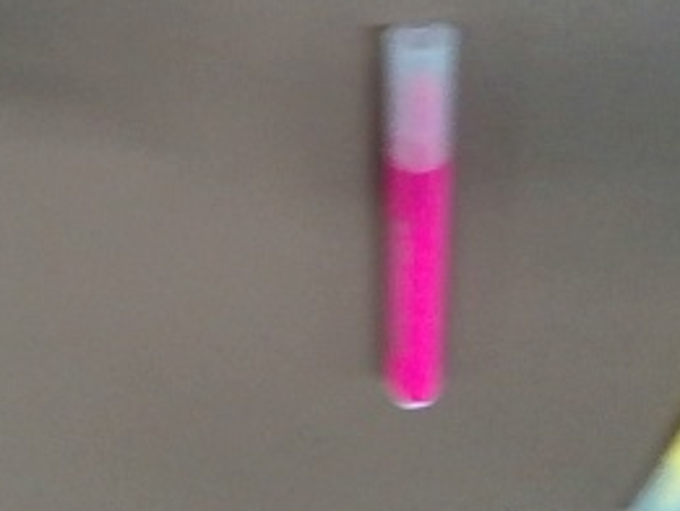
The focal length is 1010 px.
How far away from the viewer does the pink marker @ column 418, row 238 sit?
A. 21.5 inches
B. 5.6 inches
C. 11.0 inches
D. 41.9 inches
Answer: C
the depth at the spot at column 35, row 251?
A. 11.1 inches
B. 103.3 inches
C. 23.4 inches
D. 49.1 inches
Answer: A
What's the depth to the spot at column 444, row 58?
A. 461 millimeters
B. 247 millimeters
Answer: B
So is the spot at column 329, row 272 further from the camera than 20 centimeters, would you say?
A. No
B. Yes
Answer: B
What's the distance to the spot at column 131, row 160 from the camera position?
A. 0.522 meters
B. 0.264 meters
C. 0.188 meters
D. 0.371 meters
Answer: B
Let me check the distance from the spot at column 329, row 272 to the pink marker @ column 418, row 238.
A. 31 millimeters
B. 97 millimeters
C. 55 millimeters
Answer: A
